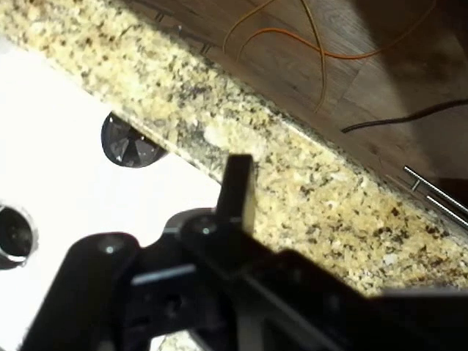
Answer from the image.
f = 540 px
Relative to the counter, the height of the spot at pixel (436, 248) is 0.0 cm.
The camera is 50.0 cm above the counter.
